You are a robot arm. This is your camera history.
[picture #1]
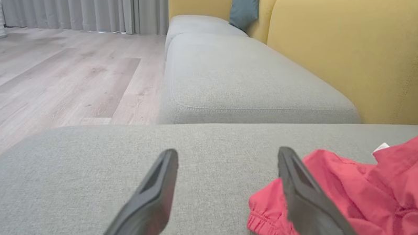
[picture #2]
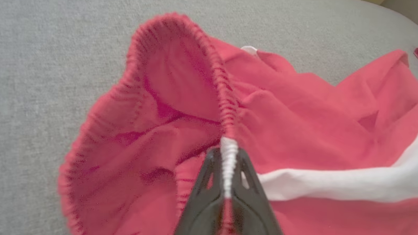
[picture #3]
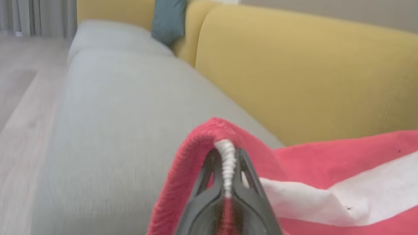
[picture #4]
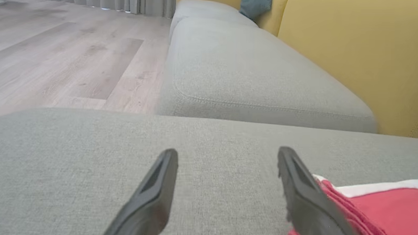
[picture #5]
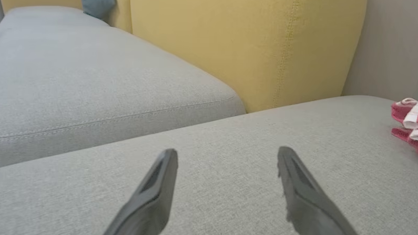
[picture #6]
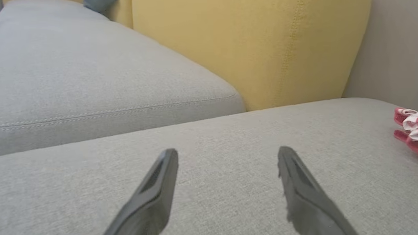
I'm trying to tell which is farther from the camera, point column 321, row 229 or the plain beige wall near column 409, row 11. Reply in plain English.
That's the plain beige wall near column 409, row 11.

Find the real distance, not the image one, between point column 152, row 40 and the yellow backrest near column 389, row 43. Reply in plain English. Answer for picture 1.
Roughly 2.92 m.

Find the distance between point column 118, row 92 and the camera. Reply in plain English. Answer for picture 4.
1.31 m, roughly.

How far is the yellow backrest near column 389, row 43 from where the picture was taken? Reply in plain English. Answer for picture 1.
0.67 m.

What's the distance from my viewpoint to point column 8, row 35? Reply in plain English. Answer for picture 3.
It's roughly 2.77 m from the lens.

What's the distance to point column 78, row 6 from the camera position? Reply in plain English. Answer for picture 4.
The camera is 3.28 m from point column 78, row 6.

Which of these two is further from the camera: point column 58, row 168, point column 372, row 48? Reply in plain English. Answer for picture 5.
Probably point column 372, row 48.

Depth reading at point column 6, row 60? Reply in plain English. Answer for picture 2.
0.16 m, roughly.

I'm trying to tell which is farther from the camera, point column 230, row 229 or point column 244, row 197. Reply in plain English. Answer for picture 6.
Point column 244, row 197, it's more distant.

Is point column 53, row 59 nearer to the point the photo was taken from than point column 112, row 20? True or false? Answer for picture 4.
True

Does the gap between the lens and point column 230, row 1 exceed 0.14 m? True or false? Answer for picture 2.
True

